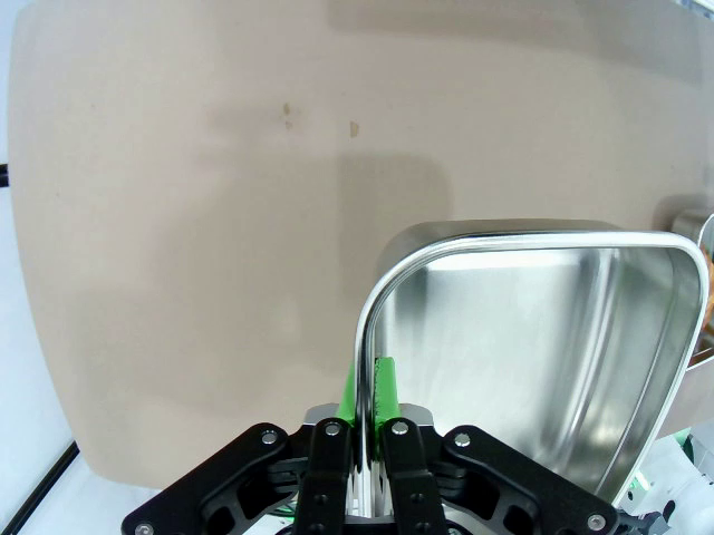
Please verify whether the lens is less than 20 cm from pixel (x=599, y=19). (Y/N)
N
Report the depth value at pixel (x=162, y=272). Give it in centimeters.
34.9 cm
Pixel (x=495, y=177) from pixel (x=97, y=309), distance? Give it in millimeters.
407 mm
